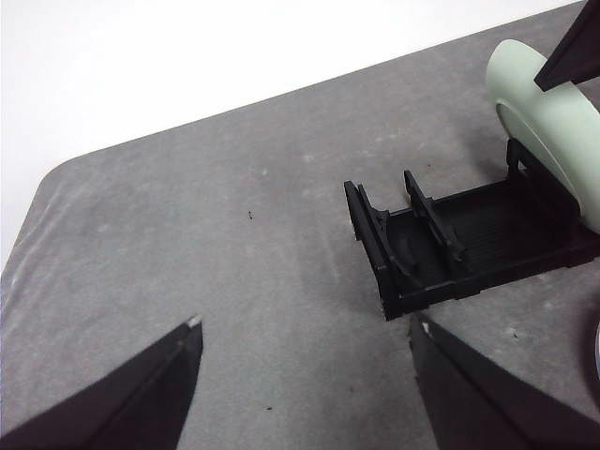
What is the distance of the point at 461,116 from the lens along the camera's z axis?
581 mm

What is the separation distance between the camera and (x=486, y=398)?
0.079 metres

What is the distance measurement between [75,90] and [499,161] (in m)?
0.635

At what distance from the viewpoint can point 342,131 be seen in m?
0.621

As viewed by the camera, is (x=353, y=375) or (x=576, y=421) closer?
(x=576, y=421)

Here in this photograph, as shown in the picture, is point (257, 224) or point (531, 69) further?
point (257, 224)

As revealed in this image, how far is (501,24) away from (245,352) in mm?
686

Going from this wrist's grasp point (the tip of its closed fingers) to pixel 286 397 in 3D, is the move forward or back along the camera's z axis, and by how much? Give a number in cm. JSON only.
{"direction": "forward", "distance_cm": 24.7}

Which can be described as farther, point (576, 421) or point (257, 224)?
point (257, 224)

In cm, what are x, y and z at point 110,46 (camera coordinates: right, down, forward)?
(-29.7, -27.1, 64.6)

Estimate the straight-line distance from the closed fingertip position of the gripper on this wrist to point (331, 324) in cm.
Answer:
29.3

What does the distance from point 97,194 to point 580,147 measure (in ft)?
2.037

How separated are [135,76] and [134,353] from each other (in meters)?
0.454

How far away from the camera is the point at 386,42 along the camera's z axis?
71.9 centimetres

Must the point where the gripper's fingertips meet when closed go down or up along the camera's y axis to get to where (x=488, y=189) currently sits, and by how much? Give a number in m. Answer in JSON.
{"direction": "up", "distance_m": 0.068}

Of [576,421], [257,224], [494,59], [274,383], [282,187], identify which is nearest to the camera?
[576,421]

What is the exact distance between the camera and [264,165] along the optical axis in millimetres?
607

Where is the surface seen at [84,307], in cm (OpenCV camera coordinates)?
(-25.7, 9.4, 49.5)

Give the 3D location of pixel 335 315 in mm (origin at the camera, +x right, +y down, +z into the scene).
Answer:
(27, 88, 414)

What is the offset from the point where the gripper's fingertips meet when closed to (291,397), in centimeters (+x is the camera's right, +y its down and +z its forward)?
(-1.5, 11.9, 24.6)

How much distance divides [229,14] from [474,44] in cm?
39.8

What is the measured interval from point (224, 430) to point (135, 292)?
20.8 cm

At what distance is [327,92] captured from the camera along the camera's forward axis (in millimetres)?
707

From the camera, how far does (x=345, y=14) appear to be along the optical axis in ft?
2.221

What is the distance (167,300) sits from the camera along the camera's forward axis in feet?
1.557

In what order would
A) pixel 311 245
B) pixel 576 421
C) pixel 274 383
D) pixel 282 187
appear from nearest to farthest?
1. pixel 576 421
2. pixel 274 383
3. pixel 311 245
4. pixel 282 187

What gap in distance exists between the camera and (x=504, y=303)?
0.385 m
